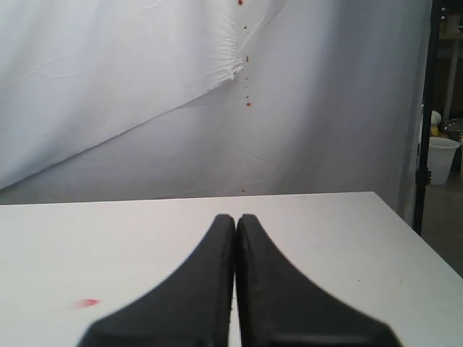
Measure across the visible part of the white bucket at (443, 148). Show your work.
Actual size ~ 31.3 cm
Edges: (439, 183), (444, 139)
Size in pixels = sqrt((444 - 439)**2 + (183 - 139)**2) = 44 px
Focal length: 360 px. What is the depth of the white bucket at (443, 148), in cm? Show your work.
Depth = focal length * actual size / size in pixels = 360 * 31.3 / 44 = 256.1 cm
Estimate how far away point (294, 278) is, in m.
0.077
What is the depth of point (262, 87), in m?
0.931
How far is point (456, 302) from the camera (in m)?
0.423
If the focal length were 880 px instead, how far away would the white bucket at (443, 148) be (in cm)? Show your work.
Depth = focal length * actual size / size in pixels = 880 * 31.3 / 44 = 626.0 cm
